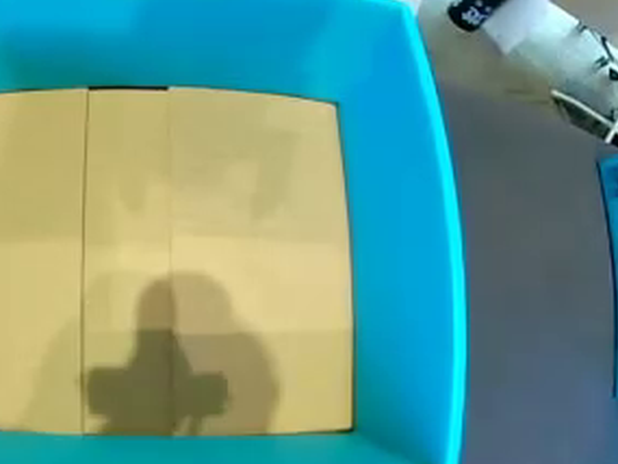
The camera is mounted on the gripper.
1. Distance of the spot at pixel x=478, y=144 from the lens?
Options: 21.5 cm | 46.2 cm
46.2 cm
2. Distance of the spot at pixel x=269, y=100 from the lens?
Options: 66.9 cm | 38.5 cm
38.5 cm
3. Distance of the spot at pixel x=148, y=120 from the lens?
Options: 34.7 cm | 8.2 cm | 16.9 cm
34.7 cm
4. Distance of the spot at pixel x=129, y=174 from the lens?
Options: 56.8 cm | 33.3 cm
33.3 cm
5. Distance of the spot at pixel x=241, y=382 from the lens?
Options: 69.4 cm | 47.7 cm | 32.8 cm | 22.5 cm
32.8 cm
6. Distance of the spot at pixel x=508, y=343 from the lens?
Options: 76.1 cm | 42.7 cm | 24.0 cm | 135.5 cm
42.7 cm
